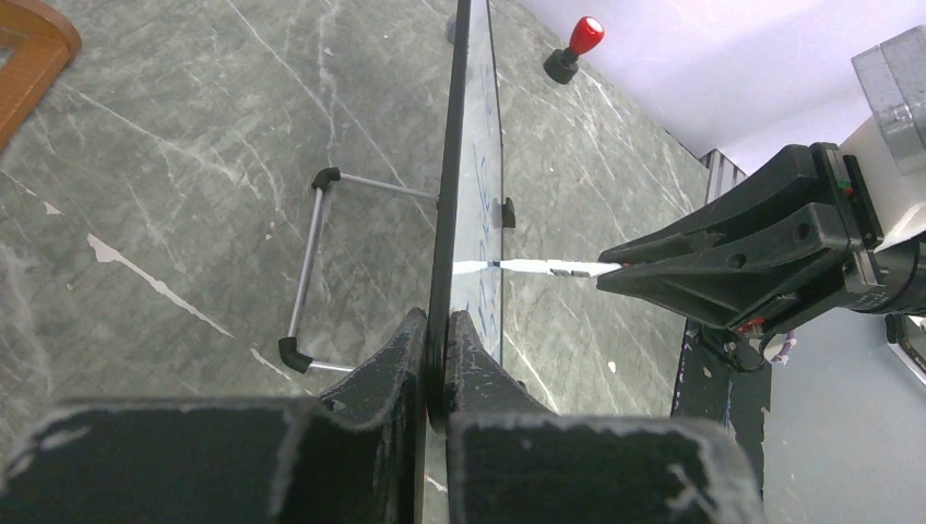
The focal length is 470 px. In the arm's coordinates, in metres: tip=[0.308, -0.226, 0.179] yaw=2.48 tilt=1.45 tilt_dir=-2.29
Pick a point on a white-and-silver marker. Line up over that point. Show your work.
White-and-silver marker: pixel (557, 268)
Spot straight below the gripper: (442, 320)
Offset right in the picture ≈ 0.109 m
Offset up in the picture ≈ 0.090 m
Picture right, in the arm's axes = (cos(yaw), sin(yaw)) = (cos(2.48), sin(2.48)) = (-0.789, 0.614)
Picture up, in the arm's axes = (-sin(yaw), cos(yaw)) = (-0.614, -0.789)
Move = offset right × picture right + offset up × picture up = 0.109 × (-0.789, 0.614) + 0.090 × (-0.614, -0.789) = (-0.141, -0.004) m
Target = tip + move = (0.308, -0.226) + (-0.141, -0.004) = (0.167, -0.230) m
Length of the move = √((-0.141)² + (-0.004)²) = 0.141 m
Already lined up (within 0.02 m)? 0.141 ≥ 0.02, so no
